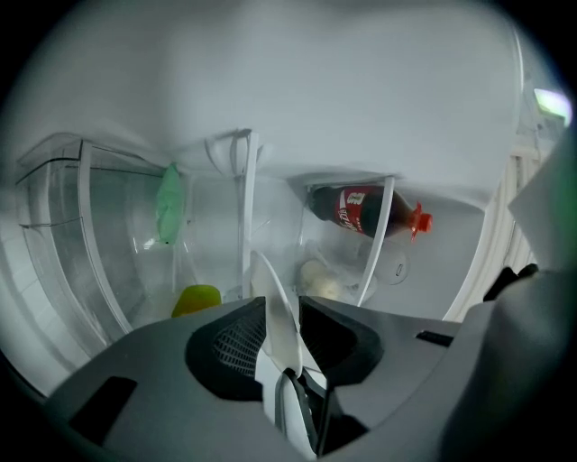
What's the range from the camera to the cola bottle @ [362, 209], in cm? 22.6 cm.
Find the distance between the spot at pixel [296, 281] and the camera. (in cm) 48.2 cm.
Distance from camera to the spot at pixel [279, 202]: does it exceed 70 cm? No.
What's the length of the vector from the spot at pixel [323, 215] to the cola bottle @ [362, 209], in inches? 5.8 in.
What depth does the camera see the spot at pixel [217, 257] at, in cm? 38.4 cm.
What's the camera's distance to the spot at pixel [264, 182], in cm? 37.3 cm.
